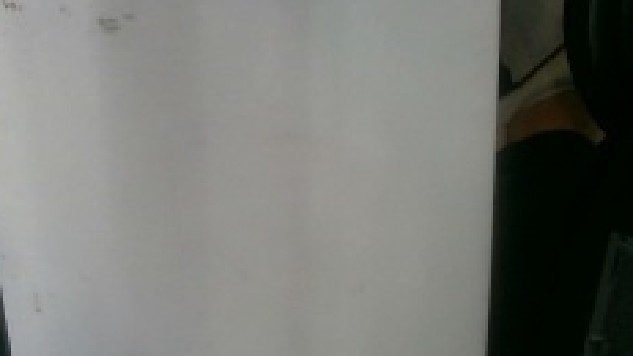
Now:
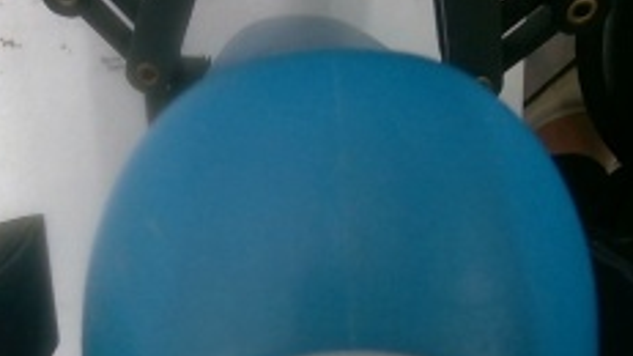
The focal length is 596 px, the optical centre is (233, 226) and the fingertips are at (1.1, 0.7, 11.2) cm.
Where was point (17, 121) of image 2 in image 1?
[19, 82]
